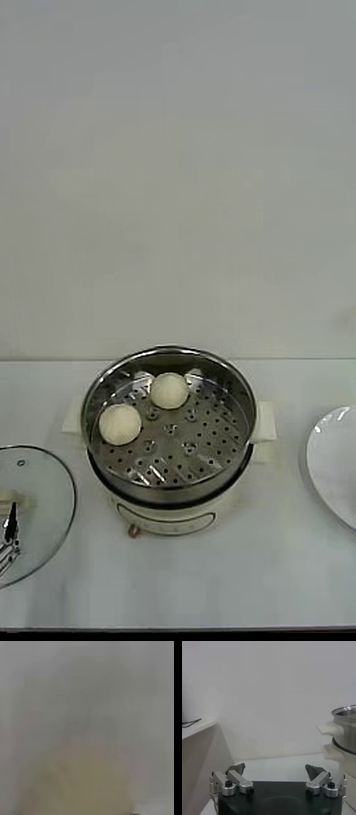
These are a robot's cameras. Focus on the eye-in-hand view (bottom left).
The image puts the point at (35, 749) at a depth of 0.24 m.
The point at (170, 779) has a depth from the camera of 0.26 m.
The distance between the lens and the point at (113, 759) is 0.25 m.
From the viewpoint of this photo, the point at (118, 768) is 0.25 m away.
